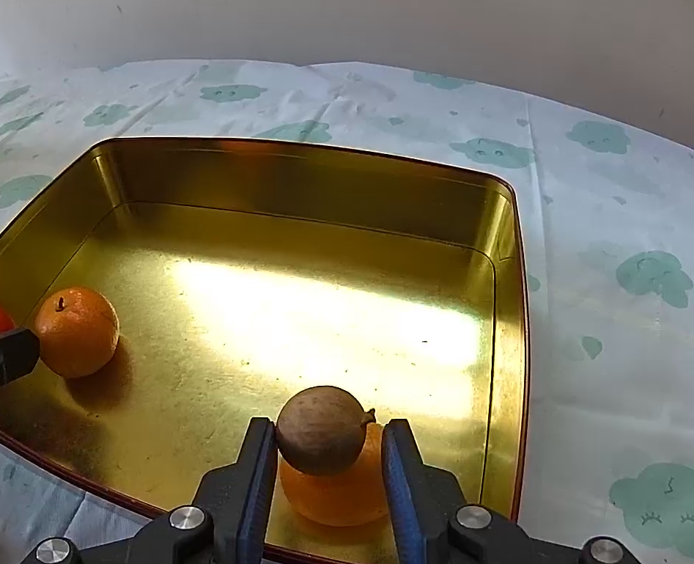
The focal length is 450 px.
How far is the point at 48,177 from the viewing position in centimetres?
30.6

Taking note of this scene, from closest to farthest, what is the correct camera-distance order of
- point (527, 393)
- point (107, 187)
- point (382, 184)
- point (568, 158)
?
point (527, 393)
point (382, 184)
point (107, 187)
point (568, 158)

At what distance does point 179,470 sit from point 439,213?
0.558ft

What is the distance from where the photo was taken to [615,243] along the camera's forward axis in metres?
0.252

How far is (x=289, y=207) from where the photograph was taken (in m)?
0.248

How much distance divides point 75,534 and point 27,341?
0.077m

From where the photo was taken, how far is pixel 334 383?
0.599 ft

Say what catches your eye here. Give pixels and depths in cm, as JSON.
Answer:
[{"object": "small brown round fruit", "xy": [322, 430], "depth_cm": 10.5}]

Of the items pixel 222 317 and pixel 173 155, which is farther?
pixel 173 155

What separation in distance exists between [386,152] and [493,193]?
127mm

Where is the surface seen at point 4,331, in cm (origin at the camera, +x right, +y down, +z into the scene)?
(-13.6, 1.7, 14.2)

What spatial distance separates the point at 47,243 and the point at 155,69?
0.343m

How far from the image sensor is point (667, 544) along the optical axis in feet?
0.412

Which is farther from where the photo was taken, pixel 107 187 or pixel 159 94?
pixel 159 94

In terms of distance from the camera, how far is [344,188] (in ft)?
0.758

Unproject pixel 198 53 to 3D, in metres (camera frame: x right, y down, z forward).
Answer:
(-0.219, -0.350, 0.594)

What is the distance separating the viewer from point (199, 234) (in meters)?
0.247

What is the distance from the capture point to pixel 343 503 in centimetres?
12.3
